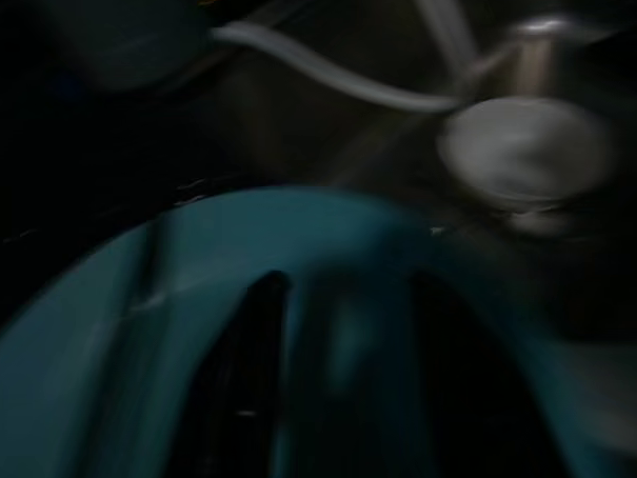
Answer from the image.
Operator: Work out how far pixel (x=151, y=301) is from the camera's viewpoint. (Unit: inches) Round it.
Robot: About 6in
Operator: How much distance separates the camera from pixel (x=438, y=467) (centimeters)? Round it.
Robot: About 7cm
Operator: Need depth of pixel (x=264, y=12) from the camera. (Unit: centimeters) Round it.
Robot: About 37cm
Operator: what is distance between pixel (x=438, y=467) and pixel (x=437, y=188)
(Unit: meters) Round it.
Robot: About 0.44m
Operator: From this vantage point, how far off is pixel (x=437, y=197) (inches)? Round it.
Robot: About 19in
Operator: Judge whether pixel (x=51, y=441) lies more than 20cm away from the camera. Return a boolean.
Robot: False
